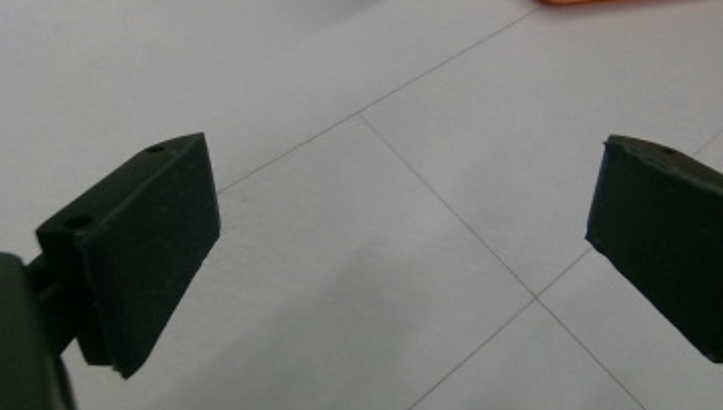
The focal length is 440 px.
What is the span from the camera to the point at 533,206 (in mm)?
149

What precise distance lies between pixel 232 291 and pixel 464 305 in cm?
7.0

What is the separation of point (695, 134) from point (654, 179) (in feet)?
0.386

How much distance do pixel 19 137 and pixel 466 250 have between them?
6.64 inches

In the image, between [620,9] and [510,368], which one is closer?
[510,368]

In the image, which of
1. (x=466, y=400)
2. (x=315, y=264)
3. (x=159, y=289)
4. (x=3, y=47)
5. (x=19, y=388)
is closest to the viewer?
(x=19, y=388)

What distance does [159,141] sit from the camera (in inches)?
6.46

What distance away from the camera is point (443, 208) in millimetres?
149

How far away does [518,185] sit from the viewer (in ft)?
0.502

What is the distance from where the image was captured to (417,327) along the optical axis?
0.129 meters

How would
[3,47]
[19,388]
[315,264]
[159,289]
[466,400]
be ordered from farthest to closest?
[3,47] → [315,264] → [466,400] → [159,289] → [19,388]

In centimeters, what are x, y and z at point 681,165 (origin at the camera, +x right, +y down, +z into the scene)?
(5.6, -0.7, 7.4)

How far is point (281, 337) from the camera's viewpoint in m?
0.128

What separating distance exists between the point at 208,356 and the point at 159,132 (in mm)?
87

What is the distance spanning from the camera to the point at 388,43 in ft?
0.622

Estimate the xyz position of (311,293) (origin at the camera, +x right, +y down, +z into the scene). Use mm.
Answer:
(-15, 27, 135)

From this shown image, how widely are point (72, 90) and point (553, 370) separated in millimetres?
201

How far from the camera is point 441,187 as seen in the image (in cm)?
15.3

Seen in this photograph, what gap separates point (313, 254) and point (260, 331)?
0.028m

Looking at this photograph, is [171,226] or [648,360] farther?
[648,360]

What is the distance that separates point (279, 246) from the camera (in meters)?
0.143

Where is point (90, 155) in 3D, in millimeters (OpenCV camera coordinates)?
(-99, -18, 161)
